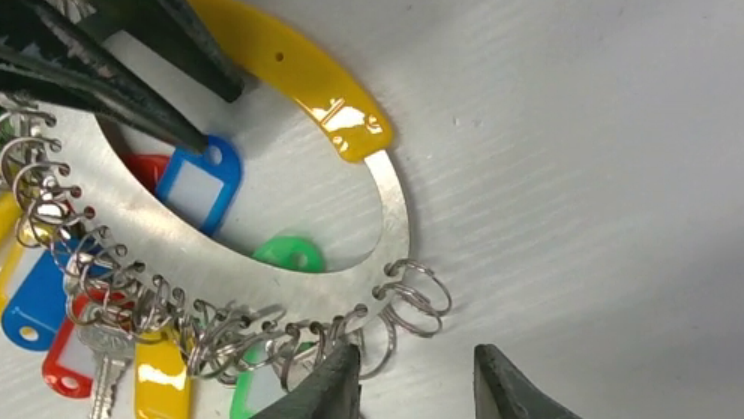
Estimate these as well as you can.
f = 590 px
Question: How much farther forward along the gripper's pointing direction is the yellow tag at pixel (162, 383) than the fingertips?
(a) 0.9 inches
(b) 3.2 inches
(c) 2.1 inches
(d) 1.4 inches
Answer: (a) 0.9 inches

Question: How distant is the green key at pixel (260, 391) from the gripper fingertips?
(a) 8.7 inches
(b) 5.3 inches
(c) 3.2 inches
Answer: (c) 3.2 inches

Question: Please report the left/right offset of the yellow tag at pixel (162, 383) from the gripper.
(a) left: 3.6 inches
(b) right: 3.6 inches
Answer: (a) left: 3.6 inches

